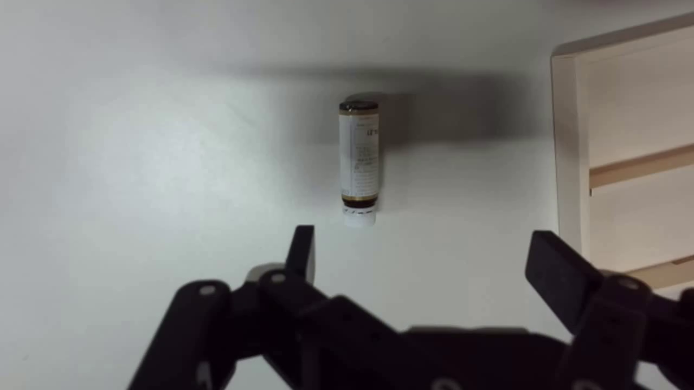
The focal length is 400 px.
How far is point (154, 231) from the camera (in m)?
0.26
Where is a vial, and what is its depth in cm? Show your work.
Position in the image: (359, 157)
Endpoints: (340, 161), (380, 160)
Span in the image = sqrt((380 - 340)^2 + (161 - 160)^2) = 40 px
Physical span ≈ 2.5 cm
Depth = focal length * physical span / span in the image = 400 * 2.5 / 40 = 25.0 cm
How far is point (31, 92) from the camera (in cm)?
22.9
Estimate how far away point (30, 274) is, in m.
0.26
